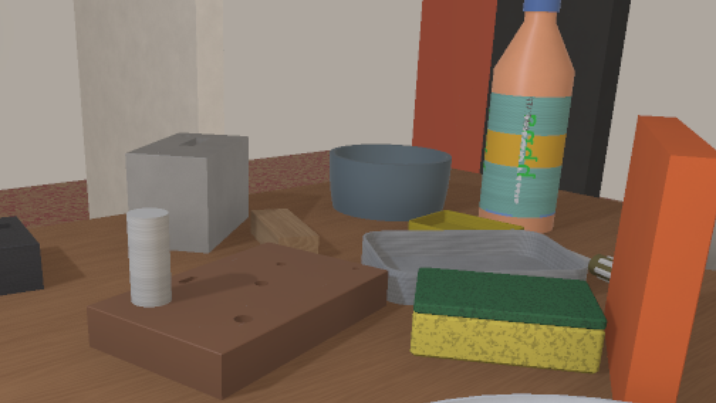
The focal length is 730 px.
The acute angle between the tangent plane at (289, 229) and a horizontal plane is 0 degrees.
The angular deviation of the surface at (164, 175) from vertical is 0 degrees.
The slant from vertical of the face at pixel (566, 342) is 0 degrees.
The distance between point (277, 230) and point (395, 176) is 151 mm.
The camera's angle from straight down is 77 degrees.
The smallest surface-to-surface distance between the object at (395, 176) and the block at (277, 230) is 79 mm.
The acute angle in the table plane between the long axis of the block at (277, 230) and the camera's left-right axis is 68 degrees.
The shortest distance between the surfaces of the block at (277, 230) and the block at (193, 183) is 17 mm.
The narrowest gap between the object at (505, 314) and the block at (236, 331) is 22 mm.
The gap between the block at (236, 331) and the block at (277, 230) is 25 mm.
